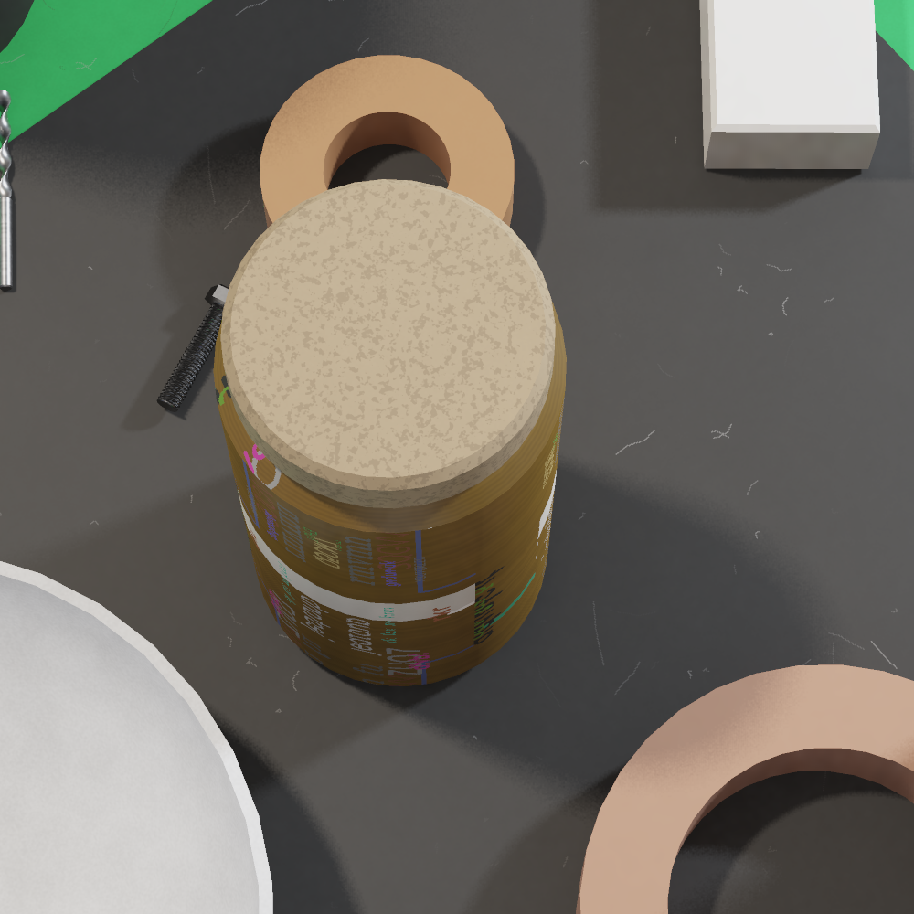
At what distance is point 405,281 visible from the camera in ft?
1.823

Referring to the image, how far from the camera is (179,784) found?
0.646 meters

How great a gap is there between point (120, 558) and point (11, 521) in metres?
0.029

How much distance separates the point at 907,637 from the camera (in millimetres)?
685

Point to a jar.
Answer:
[393, 427]

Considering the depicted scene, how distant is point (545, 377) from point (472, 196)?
0.526ft

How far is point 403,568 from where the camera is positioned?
58.3 centimetres

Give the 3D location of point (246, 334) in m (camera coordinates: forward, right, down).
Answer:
(0.552, -0.041, -0.024)

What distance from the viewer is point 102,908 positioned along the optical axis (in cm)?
65.8

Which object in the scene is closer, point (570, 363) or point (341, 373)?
point (341, 373)

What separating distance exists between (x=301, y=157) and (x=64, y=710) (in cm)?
15.2

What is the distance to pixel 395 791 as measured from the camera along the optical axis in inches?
26.48

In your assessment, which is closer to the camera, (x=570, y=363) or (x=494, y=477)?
(x=494, y=477)

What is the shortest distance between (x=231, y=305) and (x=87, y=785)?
0.157 meters

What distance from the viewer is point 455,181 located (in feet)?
2.309

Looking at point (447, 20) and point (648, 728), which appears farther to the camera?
point (447, 20)

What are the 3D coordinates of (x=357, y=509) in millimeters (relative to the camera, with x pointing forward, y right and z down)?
(558, -20, 10)

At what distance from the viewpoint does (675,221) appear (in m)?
0.721
